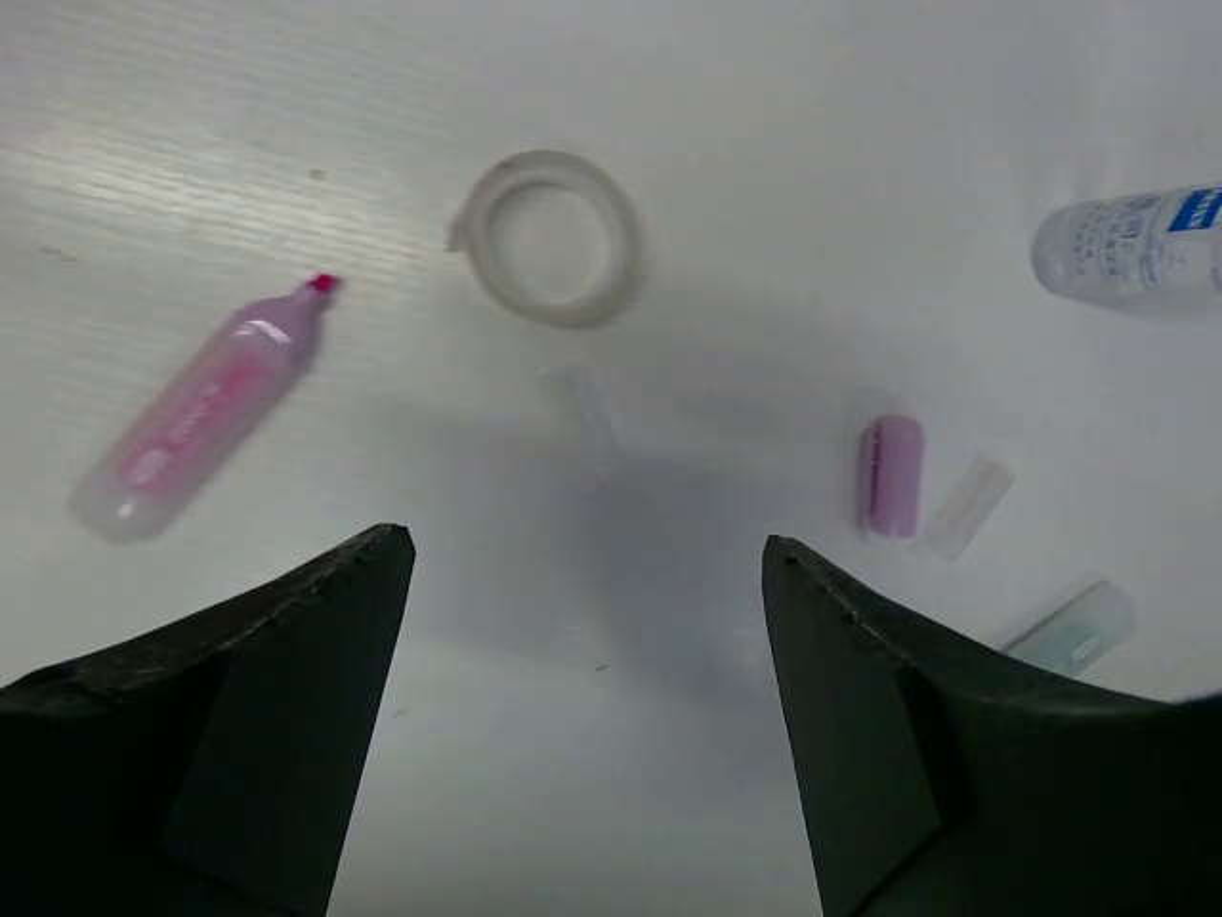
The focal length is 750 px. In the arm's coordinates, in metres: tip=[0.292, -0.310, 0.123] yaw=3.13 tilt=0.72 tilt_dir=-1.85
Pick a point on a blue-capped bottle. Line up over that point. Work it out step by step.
Blue-capped bottle: pixel (1142, 249)
Spot straight below the gripper: (525, 455)
Gap right in the image: about 0.181 m
Gap up in the image: about 0.066 m
Image right, in the arm's axes = (cos(yaw), sin(yaw)) = (cos(3.13), sin(3.13)) = (-1.000, 0.012)
Image up, in the arm's axes = (-sin(yaw), cos(yaw)) = (-0.012, -1.000)
Move = gap right * image right + gap up * image up = 0.181 * (-1.000, 0.012) + 0.066 * (-0.012, -1.000) = (-0.182, -0.064) m
New position = tip + move = (0.292, -0.310) + (-0.182, -0.064) = (0.110, -0.374) m
Length of the move = sqrt((-0.182)^2 + (-0.064)^2) = 0.193 m
Lined up to begin with (within 0.02 m)? 0.193 >= 0.02, so no
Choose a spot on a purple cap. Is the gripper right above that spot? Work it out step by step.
Purple cap: pixel (892, 440)
Spot straight below the gripper: (525, 455)
Gap right in the image: about 0.123 m
Gap up in the image: about 0.004 m
Image right, in the arm's axes = (cos(yaw), sin(yaw)) = (cos(3.13), sin(3.13)) = (-1.000, 0.012)
Image up, in the arm's axes = (-sin(yaw), cos(yaw)) = (-0.012, -1.000)
Move = gap right * image right + gap up * image up = 0.123 * (-1.000, 0.012) + 0.004 * (-0.012, -1.000) = (-0.123, -0.003) m
New position = tip + move = (0.292, -0.310) + (-0.123, -0.003) = (0.169, -0.313) m
Length of the move = sqrt((-0.123)^2 + (-0.003)^2) = 0.123 m
Lined up (within 0.02 m)? 0.123 >= 0.02, so no
